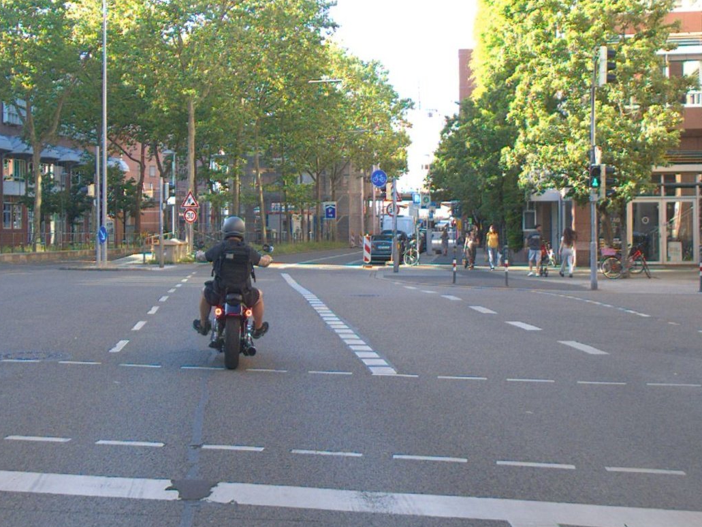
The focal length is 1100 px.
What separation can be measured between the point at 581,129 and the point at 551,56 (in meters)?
4.69

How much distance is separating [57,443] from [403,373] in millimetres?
4824

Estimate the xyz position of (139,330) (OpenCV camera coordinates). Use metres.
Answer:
(-3.09, 0.93, 15.96)

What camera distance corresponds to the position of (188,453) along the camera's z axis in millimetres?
7553

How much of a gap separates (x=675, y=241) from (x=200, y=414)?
3833 cm

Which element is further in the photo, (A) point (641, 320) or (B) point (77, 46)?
(B) point (77, 46)

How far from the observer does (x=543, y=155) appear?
35.4 metres

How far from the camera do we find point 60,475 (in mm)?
6756

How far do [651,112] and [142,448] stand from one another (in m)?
29.6

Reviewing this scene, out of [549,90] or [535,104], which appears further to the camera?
[549,90]

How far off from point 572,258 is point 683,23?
8.64 metres

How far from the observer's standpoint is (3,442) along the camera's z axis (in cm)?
770

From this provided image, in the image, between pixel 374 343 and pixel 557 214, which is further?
pixel 557 214

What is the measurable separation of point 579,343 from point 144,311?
795cm

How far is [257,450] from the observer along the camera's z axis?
756 centimetres

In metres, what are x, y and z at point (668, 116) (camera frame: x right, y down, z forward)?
(10.23, -4.52, 36.28)

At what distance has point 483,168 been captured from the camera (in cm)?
4137

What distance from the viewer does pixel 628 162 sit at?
3454 cm

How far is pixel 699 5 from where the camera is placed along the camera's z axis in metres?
43.0

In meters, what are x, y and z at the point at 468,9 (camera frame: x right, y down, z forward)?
(7.95, -16.45, 75.07)

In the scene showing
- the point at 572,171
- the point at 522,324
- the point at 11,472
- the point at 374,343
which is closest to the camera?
the point at 11,472

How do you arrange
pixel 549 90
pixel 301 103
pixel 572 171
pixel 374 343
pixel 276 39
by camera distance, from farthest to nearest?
pixel 301 103
pixel 276 39
pixel 549 90
pixel 572 171
pixel 374 343

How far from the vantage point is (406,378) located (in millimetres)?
11432
